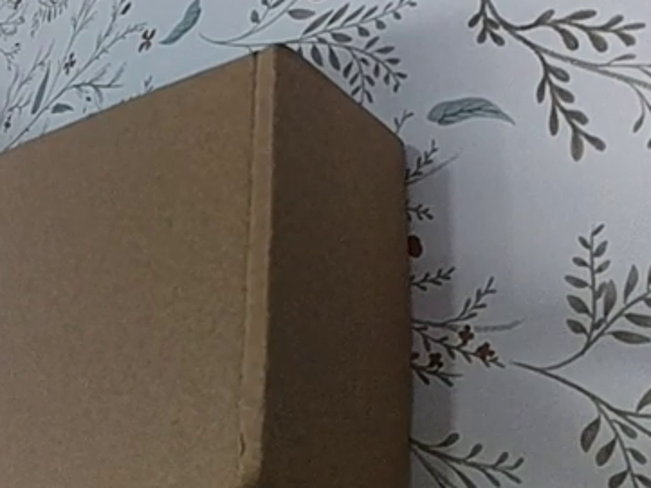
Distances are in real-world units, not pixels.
Query: What's the distance between the spot at (350, 233) and the spot at (152, 224)?
Result: 0.041 m
Query: Work out how far the spot at (498, 117) is from the camera's viewpoint.
Result: 0.147 m
Query: In the actual world, the spot at (498, 433) is how far from the spot at (8, 397)?
Result: 0.123 m
Query: At what distance from the camera does the spot at (152, 224) appear?
Result: 0.123 m
Query: Please tell me the depth of the spot at (462, 234) as seen from the camera.
Result: 0.149 m
Query: Need depth of the spot at (8, 397) from the camera.
Result: 0.145 m
